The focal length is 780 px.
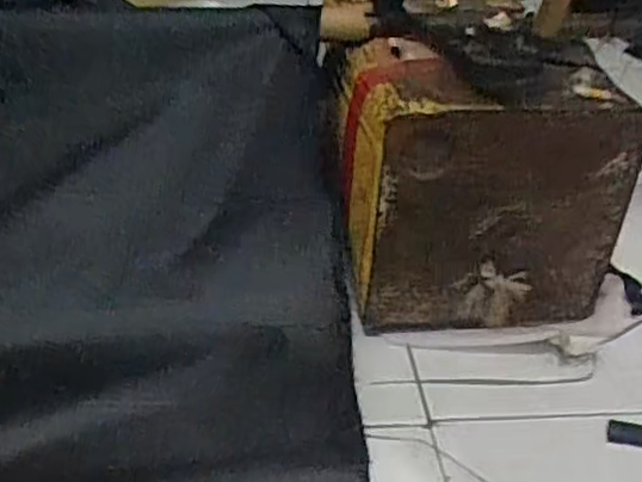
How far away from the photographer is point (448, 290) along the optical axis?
72.9cm

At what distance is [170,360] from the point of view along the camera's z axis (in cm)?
69.2

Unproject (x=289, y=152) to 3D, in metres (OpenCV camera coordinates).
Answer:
(-0.031, -0.088, 0.765)

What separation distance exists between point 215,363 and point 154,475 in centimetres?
12.9

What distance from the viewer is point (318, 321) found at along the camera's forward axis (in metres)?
0.731

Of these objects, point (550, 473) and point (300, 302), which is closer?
point (550, 473)

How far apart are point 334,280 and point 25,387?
0.289 meters

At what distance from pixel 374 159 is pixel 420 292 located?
0.145m

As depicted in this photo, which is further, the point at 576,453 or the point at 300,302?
the point at 300,302

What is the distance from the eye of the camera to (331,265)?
74.8 centimetres

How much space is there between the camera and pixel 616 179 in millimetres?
691

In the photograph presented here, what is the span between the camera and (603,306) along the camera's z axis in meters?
0.792

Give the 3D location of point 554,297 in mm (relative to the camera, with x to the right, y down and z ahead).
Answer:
(226, 55, 755)

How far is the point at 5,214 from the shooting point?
28.63 inches

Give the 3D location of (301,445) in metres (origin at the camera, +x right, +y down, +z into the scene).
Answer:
(-0.016, 0.166, 0.629)

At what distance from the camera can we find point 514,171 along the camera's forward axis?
2.186 ft

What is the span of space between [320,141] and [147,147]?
0.199 metres

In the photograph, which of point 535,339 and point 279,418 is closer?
point 279,418

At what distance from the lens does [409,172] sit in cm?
65.6

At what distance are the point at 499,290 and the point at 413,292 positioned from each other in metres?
0.081

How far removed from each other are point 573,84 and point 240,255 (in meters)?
0.338
